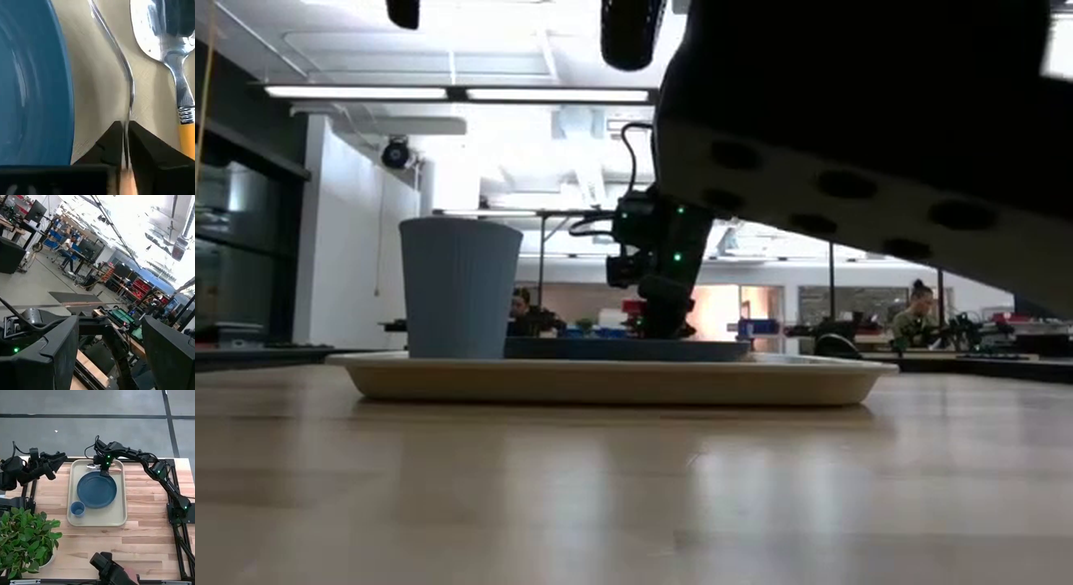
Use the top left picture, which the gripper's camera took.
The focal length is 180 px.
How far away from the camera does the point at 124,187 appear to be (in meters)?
0.110

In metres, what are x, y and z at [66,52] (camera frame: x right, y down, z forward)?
(-0.019, -0.028, 0.111)

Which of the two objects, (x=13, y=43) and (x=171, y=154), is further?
(x=13, y=43)

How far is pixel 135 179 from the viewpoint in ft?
0.277

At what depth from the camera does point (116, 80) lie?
0.361ft

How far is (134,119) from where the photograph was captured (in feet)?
0.358

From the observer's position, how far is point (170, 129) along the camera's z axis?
10.7cm

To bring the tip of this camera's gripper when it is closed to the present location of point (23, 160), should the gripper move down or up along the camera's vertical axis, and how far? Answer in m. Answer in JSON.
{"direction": "down", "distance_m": 0.023}

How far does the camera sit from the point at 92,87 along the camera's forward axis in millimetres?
112

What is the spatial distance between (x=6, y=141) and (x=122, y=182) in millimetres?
80

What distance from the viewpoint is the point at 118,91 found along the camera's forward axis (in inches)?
4.34

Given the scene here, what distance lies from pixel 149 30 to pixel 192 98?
0.049m

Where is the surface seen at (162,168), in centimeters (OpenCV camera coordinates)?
(2.1, 2.3, 5.4)

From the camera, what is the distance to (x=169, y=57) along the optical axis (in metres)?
0.104

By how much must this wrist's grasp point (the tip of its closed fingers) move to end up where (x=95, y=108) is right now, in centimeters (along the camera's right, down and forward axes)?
(-1.9, -1.1, 0.4)

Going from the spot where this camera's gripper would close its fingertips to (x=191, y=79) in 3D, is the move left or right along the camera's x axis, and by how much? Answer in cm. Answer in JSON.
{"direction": "right", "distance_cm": 4.0}

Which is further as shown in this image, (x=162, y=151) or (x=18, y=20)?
(x=18, y=20)

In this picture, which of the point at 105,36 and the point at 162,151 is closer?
the point at 162,151

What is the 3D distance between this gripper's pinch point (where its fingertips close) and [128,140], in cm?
1.4

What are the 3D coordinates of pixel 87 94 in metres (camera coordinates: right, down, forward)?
(-0.006, -0.002, 0.112)

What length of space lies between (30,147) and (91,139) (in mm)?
40

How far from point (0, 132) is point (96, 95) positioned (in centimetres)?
6.8

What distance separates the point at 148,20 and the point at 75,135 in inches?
3.31

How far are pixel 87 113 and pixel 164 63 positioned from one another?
0.187ft

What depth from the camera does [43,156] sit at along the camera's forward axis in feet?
0.372
